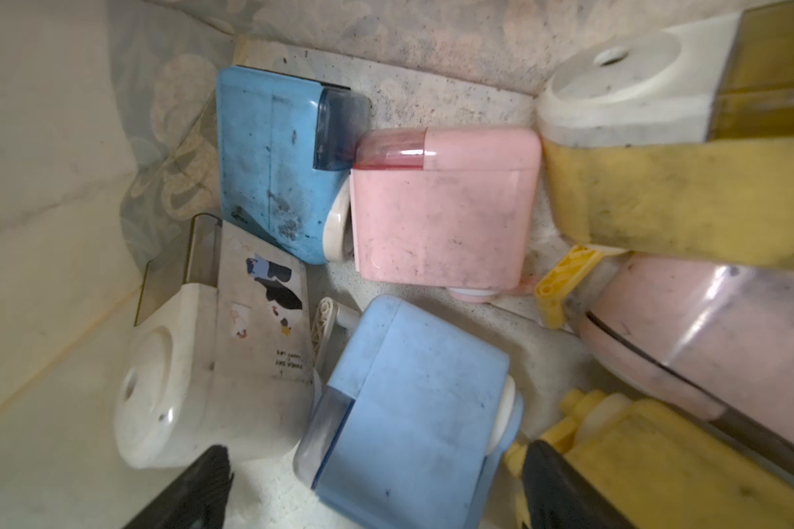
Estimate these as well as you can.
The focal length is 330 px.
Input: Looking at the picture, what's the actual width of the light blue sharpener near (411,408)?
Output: 75 millimeters
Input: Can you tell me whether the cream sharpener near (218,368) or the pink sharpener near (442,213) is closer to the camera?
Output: the cream sharpener
